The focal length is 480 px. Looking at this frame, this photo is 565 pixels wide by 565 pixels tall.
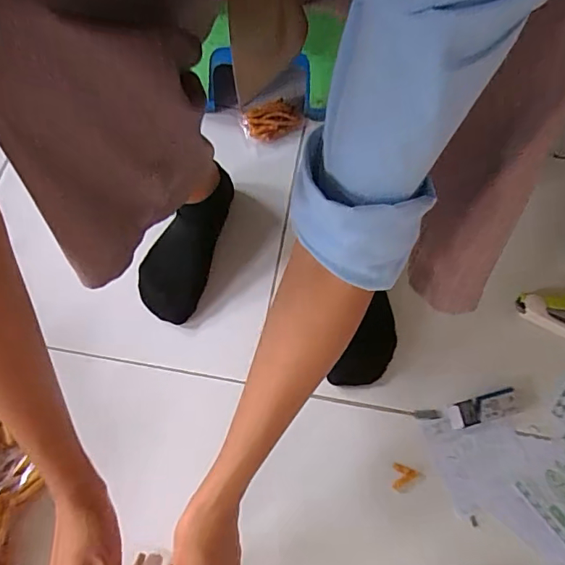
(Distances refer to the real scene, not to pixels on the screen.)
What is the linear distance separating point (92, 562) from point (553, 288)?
58.2 centimetres

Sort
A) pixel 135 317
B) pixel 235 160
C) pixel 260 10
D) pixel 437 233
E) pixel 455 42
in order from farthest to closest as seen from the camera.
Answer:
1. pixel 235 160
2. pixel 135 317
3. pixel 260 10
4. pixel 437 233
5. pixel 455 42

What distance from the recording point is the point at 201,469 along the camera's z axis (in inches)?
20.49

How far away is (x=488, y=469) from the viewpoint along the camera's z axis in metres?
0.519

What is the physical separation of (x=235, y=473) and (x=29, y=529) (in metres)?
0.305

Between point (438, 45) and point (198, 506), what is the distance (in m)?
0.340

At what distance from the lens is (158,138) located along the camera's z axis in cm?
36.7

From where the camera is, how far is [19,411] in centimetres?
33.3

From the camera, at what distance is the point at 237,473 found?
0.346 m

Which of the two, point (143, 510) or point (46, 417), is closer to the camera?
point (46, 417)

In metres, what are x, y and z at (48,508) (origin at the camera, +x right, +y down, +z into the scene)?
(-0.257, 0.247, 0.521)

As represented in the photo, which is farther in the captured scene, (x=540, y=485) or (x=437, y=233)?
(x=540, y=485)

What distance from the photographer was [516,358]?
566mm

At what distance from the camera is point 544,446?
53.2 cm

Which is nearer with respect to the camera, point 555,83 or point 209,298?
point 555,83

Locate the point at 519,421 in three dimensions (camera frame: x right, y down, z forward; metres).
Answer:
(0.270, 0.159, 0.541)

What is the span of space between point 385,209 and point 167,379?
37.6 cm

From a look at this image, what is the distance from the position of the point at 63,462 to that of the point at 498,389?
45.6 cm

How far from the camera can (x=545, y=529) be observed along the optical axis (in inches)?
19.57

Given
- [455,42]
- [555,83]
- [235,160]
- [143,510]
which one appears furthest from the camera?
[235,160]

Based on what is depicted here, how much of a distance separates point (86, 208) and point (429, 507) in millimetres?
446

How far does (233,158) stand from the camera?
2.189 feet

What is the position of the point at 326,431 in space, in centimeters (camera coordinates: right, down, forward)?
(4.9, 16.8, 53.6)
